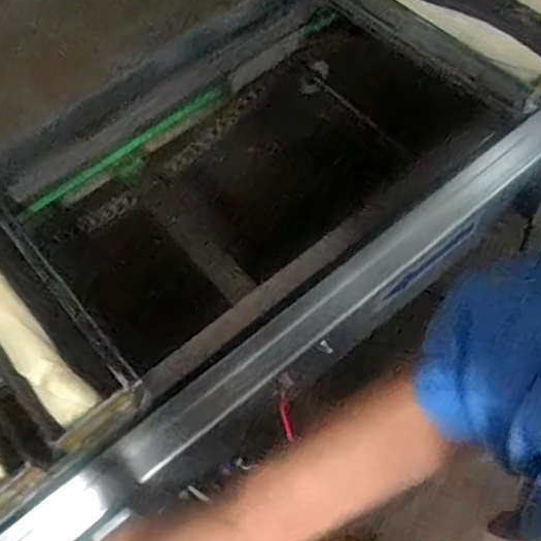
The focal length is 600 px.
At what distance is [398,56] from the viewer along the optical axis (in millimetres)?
809

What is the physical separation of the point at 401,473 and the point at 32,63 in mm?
1548

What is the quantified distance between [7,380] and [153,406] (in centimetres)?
14.9

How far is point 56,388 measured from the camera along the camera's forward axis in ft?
2.03

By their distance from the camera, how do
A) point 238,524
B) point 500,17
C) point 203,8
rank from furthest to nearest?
point 203,8
point 500,17
point 238,524

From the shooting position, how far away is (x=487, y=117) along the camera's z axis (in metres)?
0.82

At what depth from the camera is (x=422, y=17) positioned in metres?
0.80

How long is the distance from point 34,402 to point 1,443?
0.05 meters

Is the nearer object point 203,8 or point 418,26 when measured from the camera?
point 418,26

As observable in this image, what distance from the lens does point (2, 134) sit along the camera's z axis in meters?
2.01

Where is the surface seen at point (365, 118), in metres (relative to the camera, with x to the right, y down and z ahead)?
(0.146, -0.232, 0.920)

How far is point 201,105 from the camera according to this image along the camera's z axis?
0.93 m

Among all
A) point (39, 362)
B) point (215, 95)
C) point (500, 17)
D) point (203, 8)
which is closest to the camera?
point (39, 362)

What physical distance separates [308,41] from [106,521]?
0.69 metres

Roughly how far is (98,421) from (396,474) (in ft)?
1.08

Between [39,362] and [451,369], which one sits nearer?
[451,369]

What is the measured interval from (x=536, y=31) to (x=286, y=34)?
0.35m

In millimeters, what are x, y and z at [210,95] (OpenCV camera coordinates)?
(-93, -271, 930)

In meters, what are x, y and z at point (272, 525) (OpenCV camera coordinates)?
(0.001, 0.152, 0.364)

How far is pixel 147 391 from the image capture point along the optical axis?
63.6 cm

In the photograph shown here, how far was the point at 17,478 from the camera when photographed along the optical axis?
580mm

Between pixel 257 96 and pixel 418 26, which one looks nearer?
pixel 418 26

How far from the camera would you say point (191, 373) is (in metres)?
0.67
